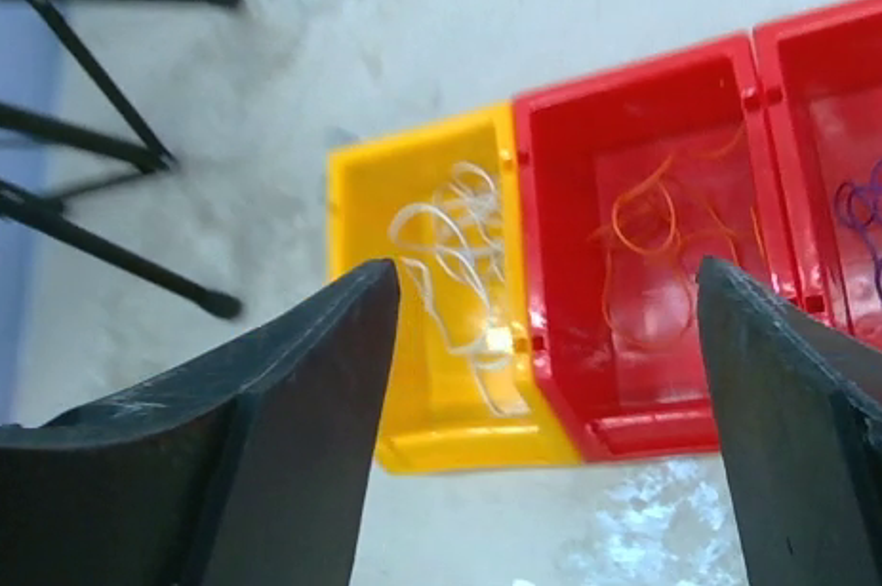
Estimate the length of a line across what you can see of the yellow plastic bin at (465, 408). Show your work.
True size: about 18.1 cm
Edges: (409, 131), (475, 467)
Size in pixels = sqrt((475 - 409)^2 + (467 - 131)^2) = 342 px
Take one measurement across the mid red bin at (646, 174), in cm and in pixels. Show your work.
True size: about 17.9 cm
Edges: (619, 70), (687, 452)
Size in pixels = sqrt((687 - 619)^2 + (452 - 70)^2) = 388 px
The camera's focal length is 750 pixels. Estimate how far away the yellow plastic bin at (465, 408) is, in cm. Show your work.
Depth = focal length * true size / size in pixels = 750 * 18.1 / 342 = 39.7 cm
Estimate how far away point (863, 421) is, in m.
0.07
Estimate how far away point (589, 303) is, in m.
0.39
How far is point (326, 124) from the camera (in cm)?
54.1
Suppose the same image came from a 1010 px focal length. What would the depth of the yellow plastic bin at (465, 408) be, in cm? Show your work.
Depth = focal length * true size / size in pixels = 1010 * 18.1 / 342 = 53.5 cm
